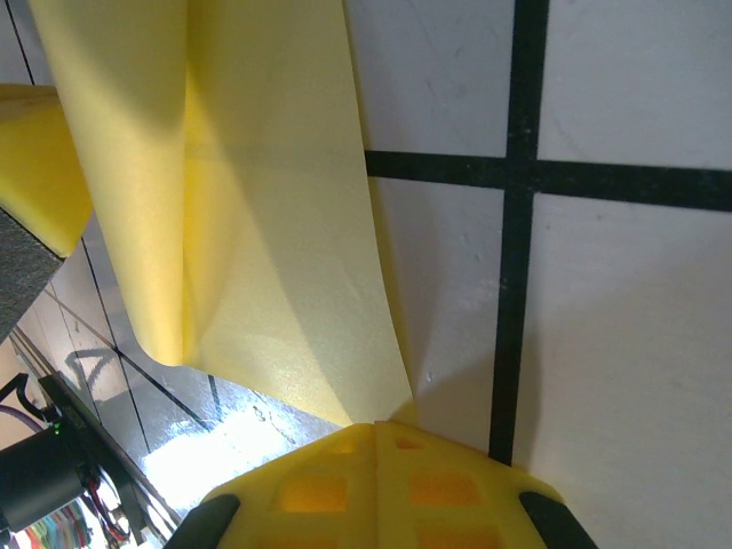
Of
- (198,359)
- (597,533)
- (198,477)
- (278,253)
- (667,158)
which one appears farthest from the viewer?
(198,477)

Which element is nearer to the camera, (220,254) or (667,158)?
(667,158)

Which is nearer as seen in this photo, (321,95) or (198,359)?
(321,95)

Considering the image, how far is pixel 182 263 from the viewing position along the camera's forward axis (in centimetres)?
11.6

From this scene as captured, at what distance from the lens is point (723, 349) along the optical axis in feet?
0.153

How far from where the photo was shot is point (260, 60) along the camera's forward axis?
0.258 ft

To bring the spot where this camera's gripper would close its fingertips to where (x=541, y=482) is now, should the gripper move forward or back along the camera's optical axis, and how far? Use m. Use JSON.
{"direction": "back", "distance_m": 0.026}

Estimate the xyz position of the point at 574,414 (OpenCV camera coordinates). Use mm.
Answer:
(28, 18, 61)

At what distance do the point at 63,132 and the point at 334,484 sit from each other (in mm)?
104

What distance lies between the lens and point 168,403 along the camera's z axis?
19.0cm

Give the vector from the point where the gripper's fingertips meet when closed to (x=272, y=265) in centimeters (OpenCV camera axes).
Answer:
(-2.2, -3.7, 0.5)

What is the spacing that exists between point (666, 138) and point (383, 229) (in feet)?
0.132

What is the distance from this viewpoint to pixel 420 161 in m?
0.065

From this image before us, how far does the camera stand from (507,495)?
0.202 ft

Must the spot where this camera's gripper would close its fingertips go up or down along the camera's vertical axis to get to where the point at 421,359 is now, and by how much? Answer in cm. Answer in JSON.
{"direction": "up", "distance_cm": 2.1}

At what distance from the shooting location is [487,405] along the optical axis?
7.1 cm

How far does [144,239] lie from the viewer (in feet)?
0.329

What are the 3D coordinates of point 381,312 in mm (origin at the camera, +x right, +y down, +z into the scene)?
(3, 6, 80)

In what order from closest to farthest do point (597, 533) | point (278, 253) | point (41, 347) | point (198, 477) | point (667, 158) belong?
point (667, 158) < point (597, 533) < point (278, 253) < point (198, 477) < point (41, 347)

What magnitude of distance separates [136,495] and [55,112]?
311 millimetres

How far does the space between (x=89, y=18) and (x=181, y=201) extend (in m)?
0.039

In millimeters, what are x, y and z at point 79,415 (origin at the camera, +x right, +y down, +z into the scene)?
(-241, 115, 377)

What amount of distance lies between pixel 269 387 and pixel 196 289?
3.5cm

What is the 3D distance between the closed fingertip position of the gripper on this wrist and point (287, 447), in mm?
42

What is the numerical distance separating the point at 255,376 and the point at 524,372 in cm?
7.9

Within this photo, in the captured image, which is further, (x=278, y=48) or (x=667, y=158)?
(x=278, y=48)

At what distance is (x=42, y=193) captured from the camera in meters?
0.104
